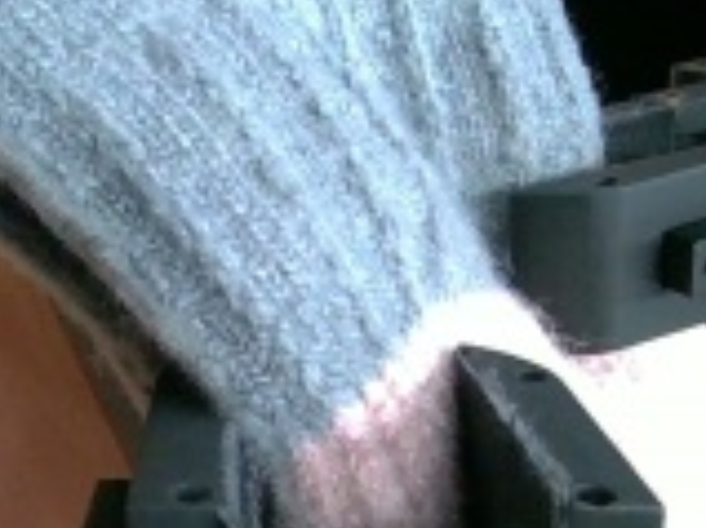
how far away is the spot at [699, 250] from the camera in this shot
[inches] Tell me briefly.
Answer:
From the lens, the spot at [699, 250] is about 5.2 inches away.
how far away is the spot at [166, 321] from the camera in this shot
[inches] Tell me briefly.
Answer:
From the lens, the spot at [166, 321] is about 3.5 inches away.
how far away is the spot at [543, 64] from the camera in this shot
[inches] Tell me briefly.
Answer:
From the lens, the spot at [543, 64] is about 5.2 inches away.
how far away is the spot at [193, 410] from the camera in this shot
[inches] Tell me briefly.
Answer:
From the lens, the spot at [193, 410] is about 3.5 inches away.
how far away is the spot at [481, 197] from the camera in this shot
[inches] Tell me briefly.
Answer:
From the lens, the spot at [481, 197] is about 4.9 inches away.
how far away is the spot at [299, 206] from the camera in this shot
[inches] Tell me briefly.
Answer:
From the lens, the spot at [299, 206] is about 3.8 inches away.
